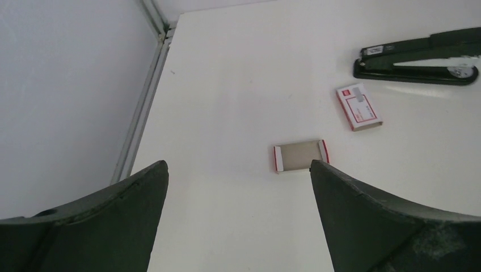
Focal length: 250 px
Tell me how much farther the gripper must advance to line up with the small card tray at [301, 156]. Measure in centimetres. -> around 10.7cm
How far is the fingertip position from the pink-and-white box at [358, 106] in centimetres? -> around 25.6cm
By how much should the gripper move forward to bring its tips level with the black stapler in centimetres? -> around 20.8cm
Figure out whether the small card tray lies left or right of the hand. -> right
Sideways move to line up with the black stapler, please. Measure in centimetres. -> right: 23.8cm
